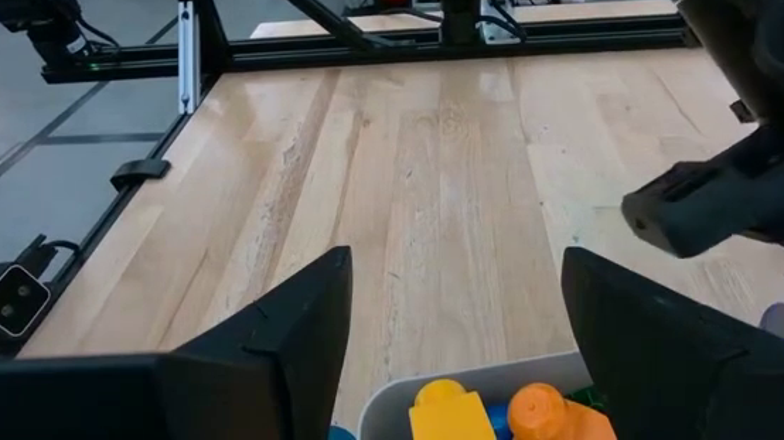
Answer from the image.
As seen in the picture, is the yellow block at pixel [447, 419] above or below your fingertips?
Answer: below
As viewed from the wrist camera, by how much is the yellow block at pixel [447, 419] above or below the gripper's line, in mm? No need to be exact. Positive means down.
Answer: +101
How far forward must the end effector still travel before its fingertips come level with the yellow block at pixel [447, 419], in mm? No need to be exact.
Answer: 48
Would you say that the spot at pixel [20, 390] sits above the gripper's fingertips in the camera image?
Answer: no
